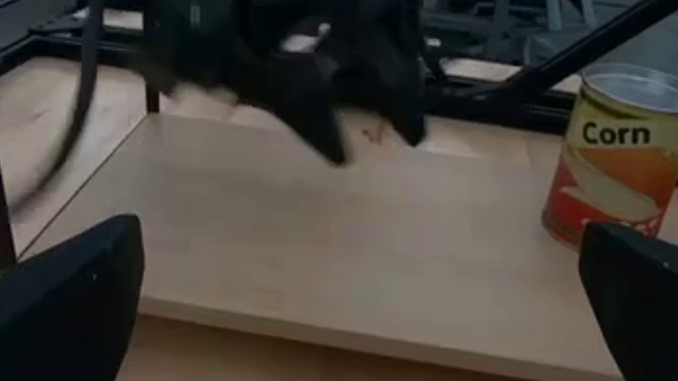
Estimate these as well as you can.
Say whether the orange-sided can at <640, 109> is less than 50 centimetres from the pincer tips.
yes

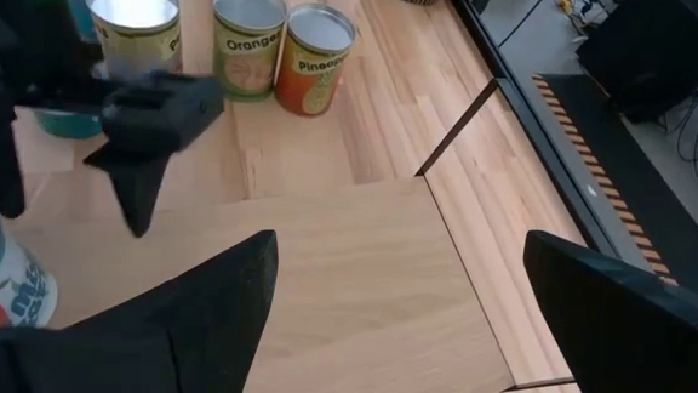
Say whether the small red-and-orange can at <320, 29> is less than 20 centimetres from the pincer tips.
no

